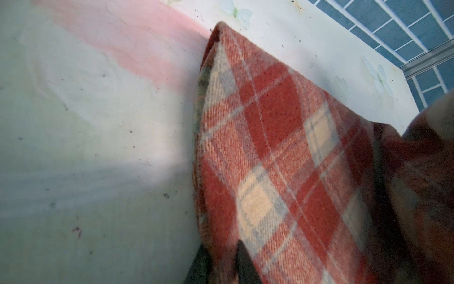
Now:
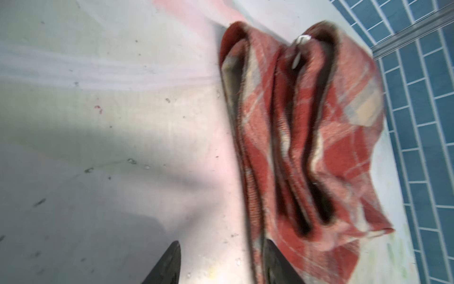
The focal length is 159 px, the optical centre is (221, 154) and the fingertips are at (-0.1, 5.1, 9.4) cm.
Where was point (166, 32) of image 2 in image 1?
[166, 112]
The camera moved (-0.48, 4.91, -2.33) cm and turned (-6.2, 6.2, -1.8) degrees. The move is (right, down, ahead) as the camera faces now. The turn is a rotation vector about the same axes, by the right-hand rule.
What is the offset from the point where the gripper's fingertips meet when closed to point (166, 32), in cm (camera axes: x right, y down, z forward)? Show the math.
In image 1: (166, 112)
Lens distortion: small, but non-square pixels can throw off triangulation
Depth by eye ≈ 12.4 cm
Right of the camera ≈ -4.3 cm
Down from the camera ≈ -8.9 cm
From the fingertips = (right, down, depth) - fingertips = (-4.3, -8.9, 12.4) - (-0.1, 5.1, 9.4) = (-4.2, -14.0, 3.0) cm
Would the fingertips close on that exact spot? no
